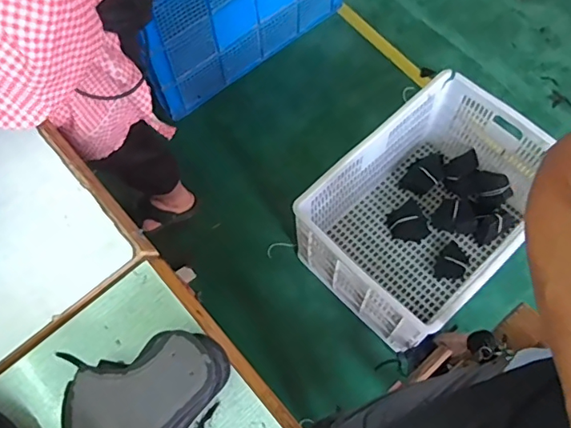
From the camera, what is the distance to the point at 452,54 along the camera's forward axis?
5.393ft

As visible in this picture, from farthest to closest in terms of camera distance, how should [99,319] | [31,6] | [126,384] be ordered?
[99,319]
[126,384]
[31,6]

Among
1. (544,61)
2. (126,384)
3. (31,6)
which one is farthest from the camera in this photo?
(544,61)

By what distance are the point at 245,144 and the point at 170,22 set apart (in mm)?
396

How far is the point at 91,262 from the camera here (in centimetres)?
60.1

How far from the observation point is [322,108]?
1573mm

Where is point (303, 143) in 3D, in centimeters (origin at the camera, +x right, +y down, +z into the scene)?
(5.6, -21.3, 150.1)

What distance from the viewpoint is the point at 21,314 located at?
0.58 metres

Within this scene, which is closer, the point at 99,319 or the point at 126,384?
the point at 126,384

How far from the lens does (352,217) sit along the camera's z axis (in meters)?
1.33

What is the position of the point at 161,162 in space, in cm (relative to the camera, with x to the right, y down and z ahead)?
(-28.0, -11.6, 112.6)

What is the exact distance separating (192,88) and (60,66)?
1006 mm

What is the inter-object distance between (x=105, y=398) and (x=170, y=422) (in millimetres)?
68

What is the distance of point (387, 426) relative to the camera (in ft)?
1.76

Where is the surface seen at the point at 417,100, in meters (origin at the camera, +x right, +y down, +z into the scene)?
(0.342, -0.294, 1.280)

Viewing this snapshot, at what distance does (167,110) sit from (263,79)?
345 mm

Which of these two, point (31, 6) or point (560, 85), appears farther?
point (560, 85)

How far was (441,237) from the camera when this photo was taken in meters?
1.35

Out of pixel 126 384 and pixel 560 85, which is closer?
pixel 126 384

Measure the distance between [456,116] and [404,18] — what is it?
56.9 cm

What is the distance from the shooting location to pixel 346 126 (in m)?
1.54

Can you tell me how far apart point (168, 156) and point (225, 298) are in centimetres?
40.6

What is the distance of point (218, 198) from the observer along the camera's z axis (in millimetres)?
1383
